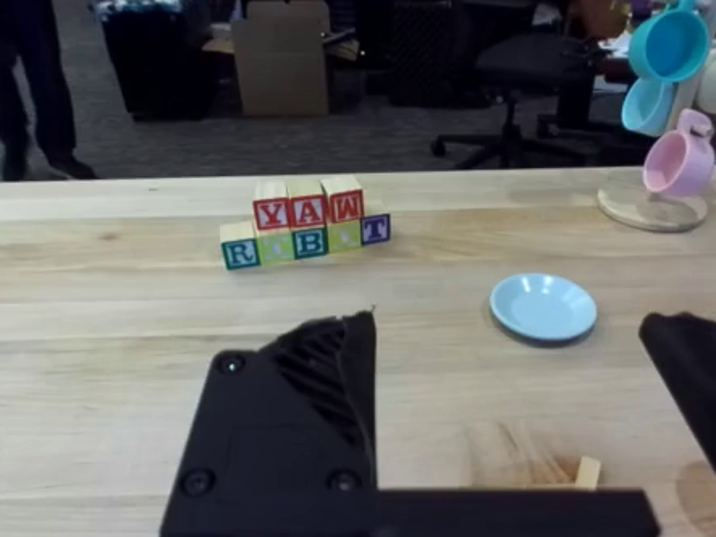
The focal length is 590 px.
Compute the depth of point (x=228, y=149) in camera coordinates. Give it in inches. around 101.4 in
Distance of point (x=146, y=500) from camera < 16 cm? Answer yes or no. no
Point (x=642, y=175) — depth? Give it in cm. around 61.5 cm
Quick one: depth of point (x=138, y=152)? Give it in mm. around 2591 mm
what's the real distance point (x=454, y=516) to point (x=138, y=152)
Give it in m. around 2.744 m
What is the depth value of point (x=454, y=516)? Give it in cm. around 7.6 cm
